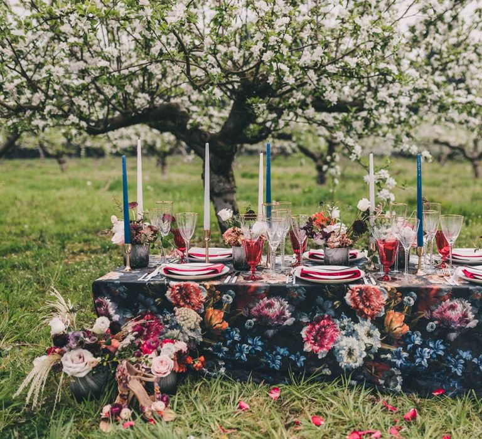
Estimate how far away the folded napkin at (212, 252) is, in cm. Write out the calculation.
Endpoints: (188, 252), (231, 252)
Physical size: about 35.0 cm
Apparent size = 231 - 188 = 43 px
Focal length: about 480 px
Depth = focal length * physical size / apparent size = 480 * 35.0 / 43 = 390.7 cm
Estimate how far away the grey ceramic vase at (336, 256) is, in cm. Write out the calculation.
Endpoints: (323, 256), (349, 256)
Physical size: about 18.1 cm
Apparent size = 349 - 323 = 26 px
Depth = focal length * physical size / apparent size = 480 * 18.1 / 26 = 334.2 cm
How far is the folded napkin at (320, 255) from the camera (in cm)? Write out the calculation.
Endpoints: (303, 254), (358, 255)
Physical size: about 42.5 cm
Apparent size = sqrt((358 - 303)^2 + (255 - 254)^2) = 55 px
Depth = focal length * physical size / apparent size = 480 * 42.5 / 55 = 370.9 cm
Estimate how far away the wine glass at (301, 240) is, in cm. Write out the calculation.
Endpoints: (306, 214), (299, 265)
Physical size: about 35.7 cm
Apparent size = sqrt((306 - 299)^2 + (265 - 214)^2) = 51 px
Depth = focal length * physical size / apparent size = 480 * 35.7 / 51 = 336.0 cm
